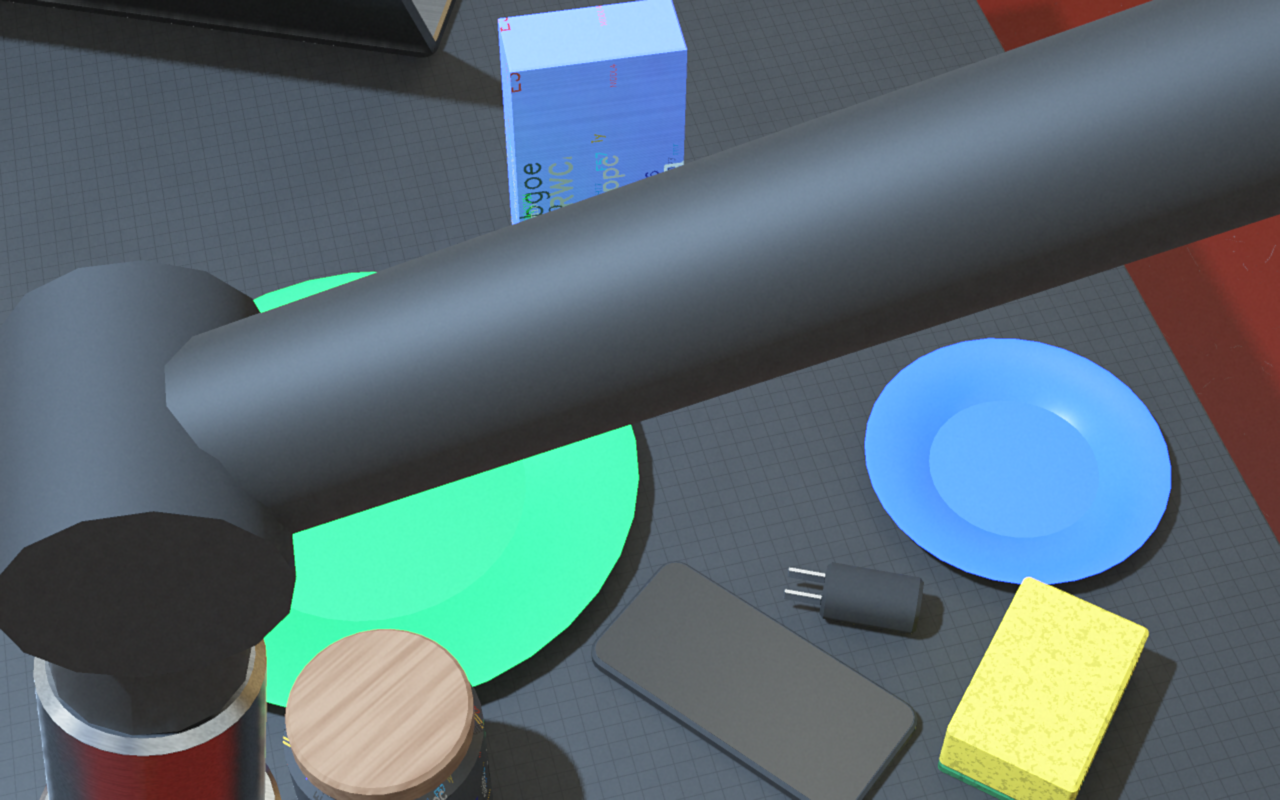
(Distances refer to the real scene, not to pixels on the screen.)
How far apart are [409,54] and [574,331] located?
806 mm

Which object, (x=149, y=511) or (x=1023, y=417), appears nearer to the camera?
(x=149, y=511)

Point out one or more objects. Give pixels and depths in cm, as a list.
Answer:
- sponge (1042, 697): 87.5 cm
- phone (753, 687): 91.0 cm

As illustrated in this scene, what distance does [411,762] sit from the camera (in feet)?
2.57

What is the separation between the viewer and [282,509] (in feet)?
1.42

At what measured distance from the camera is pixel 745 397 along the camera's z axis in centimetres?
102.6

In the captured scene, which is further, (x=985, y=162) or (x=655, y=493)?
(x=655, y=493)

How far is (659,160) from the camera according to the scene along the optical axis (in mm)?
977

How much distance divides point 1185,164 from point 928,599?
58.2cm

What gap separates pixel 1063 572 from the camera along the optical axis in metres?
0.94

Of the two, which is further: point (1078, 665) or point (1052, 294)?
point (1052, 294)

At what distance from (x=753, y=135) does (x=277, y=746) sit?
1.520ft

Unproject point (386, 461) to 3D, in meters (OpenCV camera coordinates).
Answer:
(-0.055, 0.013, 0.425)

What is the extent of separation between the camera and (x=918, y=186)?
395mm

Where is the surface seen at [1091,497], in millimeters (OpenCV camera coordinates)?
(228, 49, 983)

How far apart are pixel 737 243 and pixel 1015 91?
0.210 feet

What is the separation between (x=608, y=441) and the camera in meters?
0.99

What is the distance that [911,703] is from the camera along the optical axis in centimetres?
91.5
